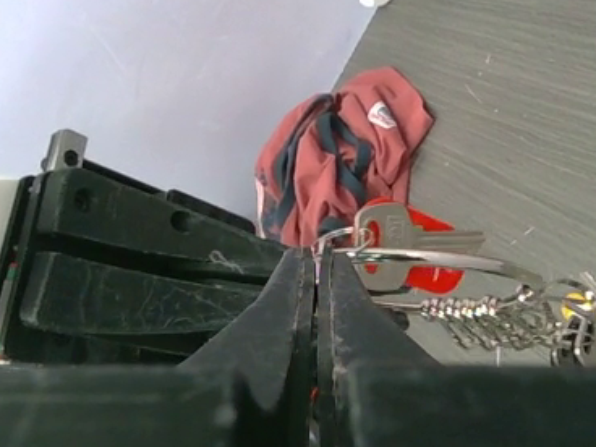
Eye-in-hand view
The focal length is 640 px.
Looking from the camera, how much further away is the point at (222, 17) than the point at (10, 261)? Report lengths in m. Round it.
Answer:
0.62m
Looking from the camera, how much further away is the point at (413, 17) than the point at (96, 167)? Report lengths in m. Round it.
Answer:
0.55m
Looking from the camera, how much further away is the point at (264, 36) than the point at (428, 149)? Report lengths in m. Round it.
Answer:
0.18m
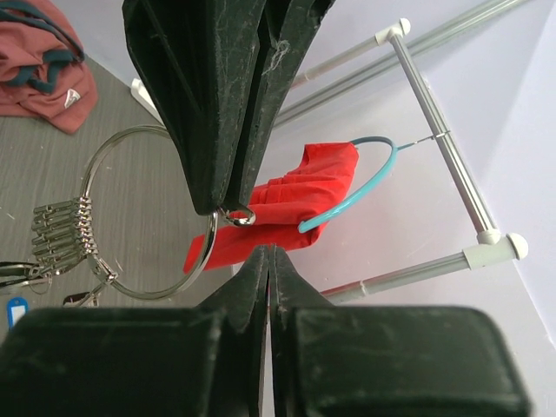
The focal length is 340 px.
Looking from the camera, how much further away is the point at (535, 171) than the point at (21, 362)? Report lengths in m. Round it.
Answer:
0.59m
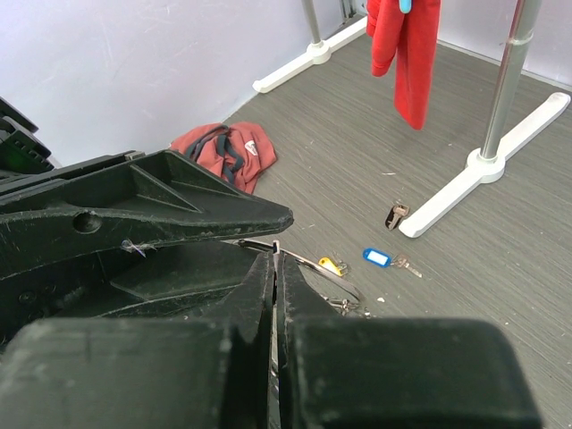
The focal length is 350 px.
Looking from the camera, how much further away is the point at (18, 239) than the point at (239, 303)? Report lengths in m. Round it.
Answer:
0.03m
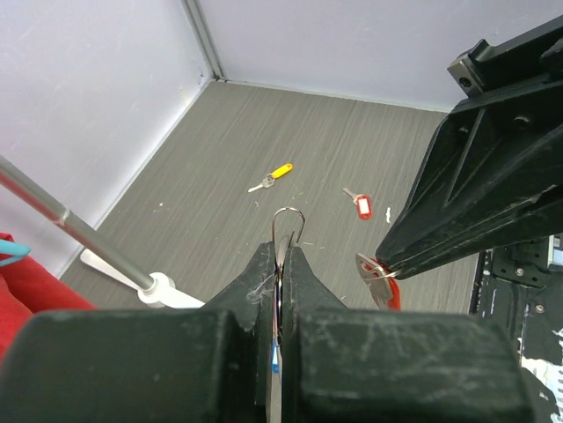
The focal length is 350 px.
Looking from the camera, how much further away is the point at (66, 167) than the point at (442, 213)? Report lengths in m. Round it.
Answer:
0.51m
